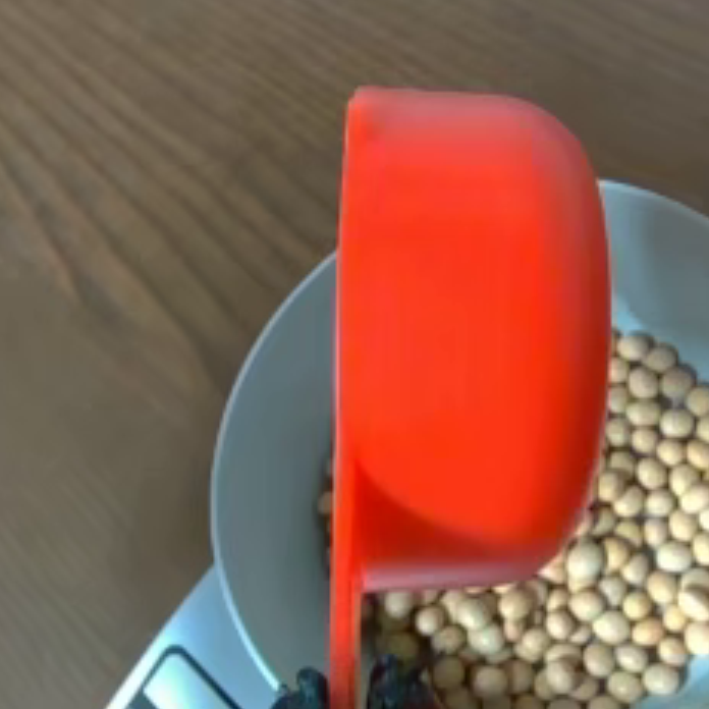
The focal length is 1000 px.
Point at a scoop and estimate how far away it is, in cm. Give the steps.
Position in the image: (475, 233)
Opposite edges: (337, 417), (599, 423)
Size in the image = √((599 - 337)² + (423 - 417)²) = 262 px
Physical size ≈ 2.6 cm
Depth = focal length · physical size / size in the image = 1000 · 2.6 / 262 = 9.9 cm
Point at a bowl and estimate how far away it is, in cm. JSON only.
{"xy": [698, 294], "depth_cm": 19.1}
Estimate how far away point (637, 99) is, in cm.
28.9
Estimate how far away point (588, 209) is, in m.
0.102
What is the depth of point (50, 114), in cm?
38.4
